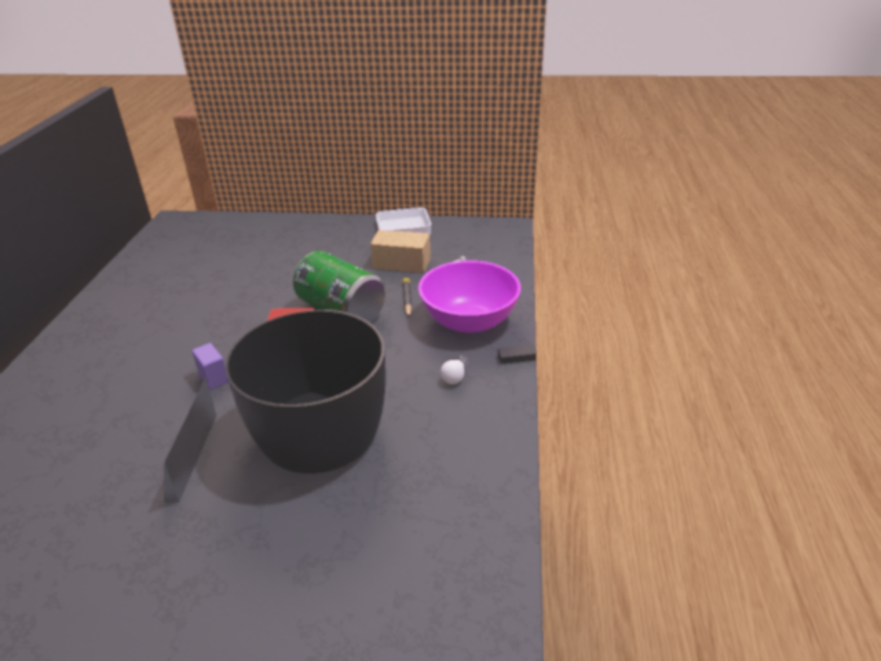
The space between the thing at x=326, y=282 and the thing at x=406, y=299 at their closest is 3.1 centimetres.
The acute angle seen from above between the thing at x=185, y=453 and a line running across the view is 88 degrees.
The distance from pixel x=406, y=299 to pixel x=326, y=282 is 11.9 centimetres.
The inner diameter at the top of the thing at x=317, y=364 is 15.3 centimetres.
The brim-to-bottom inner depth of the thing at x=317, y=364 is 10.3 centimetres.
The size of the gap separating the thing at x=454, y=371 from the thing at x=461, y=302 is 4.6 centimetres.
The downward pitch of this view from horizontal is 36 degrees.
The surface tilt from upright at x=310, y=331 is 3 degrees.
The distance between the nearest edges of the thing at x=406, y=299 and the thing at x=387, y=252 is 3.1 centimetres.
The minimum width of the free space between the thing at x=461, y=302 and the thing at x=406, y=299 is 3.0 centimetres.
